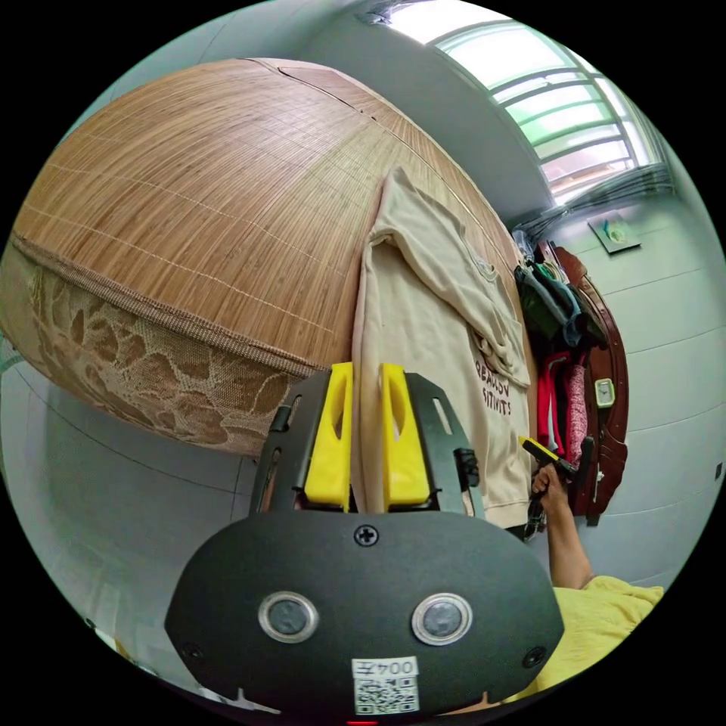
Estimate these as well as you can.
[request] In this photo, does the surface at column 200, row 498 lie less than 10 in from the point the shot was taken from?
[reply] No
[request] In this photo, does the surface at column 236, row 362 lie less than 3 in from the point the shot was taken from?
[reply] No
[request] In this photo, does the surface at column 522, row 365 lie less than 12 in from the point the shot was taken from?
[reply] No
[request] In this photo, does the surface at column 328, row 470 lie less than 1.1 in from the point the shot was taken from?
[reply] No
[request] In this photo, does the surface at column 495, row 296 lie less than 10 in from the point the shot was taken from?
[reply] No
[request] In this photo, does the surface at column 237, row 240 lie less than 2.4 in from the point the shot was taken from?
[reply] No
